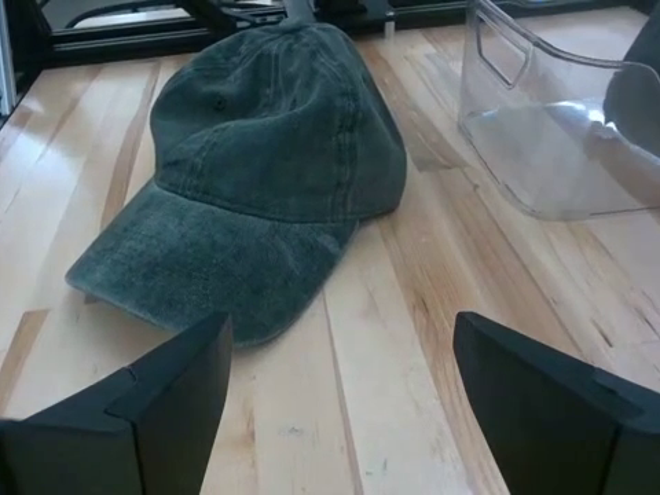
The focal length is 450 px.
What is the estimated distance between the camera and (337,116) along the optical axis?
0.839ft

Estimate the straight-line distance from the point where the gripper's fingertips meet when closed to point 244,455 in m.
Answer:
0.120

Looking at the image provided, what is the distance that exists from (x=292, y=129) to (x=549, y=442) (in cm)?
20.9

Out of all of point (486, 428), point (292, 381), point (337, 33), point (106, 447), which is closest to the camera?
point (106, 447)

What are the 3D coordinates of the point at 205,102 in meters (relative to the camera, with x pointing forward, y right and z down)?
(0.288, -0.082, -0.095)

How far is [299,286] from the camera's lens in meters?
0.249

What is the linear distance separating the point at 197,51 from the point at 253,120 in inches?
13.23

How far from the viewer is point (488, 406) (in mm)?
92

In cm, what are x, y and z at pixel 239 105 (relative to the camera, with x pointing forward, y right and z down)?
(28.5, -5.8, -9.2)

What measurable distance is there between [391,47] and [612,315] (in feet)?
1.263

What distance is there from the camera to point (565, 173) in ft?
0.919

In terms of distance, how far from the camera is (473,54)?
0.321m

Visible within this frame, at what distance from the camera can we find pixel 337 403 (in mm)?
212

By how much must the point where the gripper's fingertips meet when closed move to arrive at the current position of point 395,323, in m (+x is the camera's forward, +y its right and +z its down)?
(0.135, 0.031, 0.022)

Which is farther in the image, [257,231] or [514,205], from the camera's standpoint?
[514,205]

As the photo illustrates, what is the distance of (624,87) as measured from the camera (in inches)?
9.38

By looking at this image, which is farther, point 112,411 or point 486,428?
point 486,428

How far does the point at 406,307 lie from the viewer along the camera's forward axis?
25.2 cm

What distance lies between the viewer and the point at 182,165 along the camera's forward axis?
10.08 inches

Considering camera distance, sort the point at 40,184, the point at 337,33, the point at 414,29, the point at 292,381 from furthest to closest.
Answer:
1. the point at 414,29
2. the point at 40,184
3. the point at 337,33
4. the point at 292,381

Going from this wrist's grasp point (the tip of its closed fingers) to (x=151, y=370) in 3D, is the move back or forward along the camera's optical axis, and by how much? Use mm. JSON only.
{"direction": "back", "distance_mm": 39}

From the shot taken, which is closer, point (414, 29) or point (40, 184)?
point (40, 184)

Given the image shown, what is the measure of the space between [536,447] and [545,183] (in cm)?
24.8

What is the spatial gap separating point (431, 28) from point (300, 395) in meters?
0.501

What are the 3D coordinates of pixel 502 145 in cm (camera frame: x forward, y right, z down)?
(31.9, 12.0, -7.1)

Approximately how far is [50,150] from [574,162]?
40.7 cm

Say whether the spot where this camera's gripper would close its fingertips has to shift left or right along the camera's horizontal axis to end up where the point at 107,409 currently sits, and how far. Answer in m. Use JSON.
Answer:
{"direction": "left", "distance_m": 0.034}
